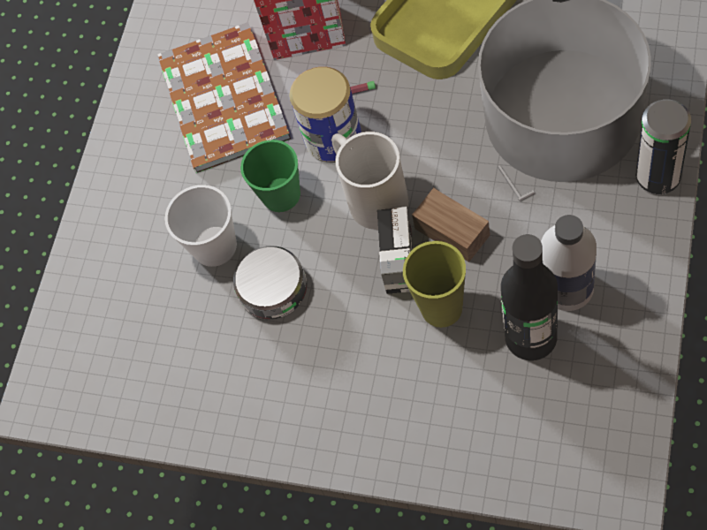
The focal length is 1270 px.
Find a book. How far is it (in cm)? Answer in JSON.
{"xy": [222, 96], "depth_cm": 165.3}
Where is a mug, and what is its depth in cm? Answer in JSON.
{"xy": [367, 169], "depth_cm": 155.9}
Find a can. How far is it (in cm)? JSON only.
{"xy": [663, 146], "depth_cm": 141.6}
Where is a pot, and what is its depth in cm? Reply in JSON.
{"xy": [564, 87], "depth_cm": 159.9}
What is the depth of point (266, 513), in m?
2.276
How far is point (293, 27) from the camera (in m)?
1.629
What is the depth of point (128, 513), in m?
2.312
